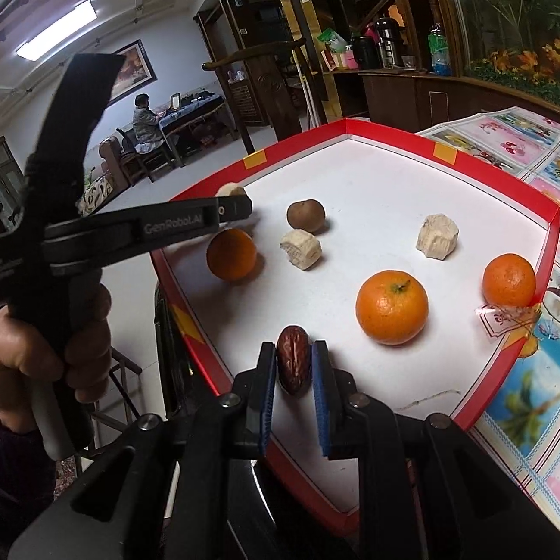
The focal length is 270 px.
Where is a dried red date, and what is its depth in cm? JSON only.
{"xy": [293, 364], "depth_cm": 11.4}
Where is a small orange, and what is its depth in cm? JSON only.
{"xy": [232, 254], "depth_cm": 15.4}
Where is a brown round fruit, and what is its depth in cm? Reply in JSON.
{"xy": [305, 213], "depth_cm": 16.5}
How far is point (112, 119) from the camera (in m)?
3.07
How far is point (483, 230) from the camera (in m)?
0.15
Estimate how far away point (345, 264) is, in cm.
15.7
